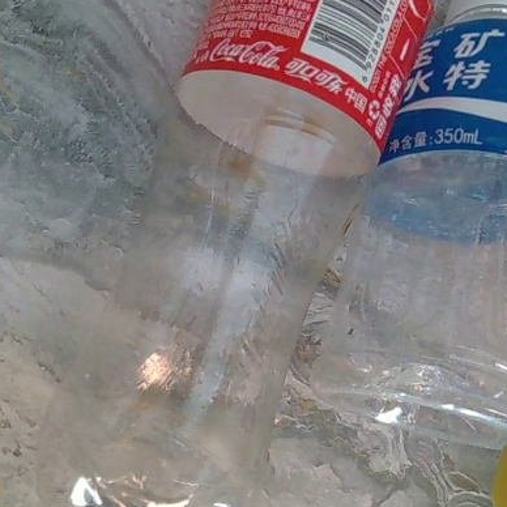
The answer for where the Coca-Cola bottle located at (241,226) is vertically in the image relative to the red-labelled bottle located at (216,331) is up.
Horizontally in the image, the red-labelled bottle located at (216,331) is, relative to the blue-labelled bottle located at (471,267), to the left.
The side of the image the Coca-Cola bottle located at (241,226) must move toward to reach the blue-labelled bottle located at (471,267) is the right.
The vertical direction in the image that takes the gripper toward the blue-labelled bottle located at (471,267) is up.
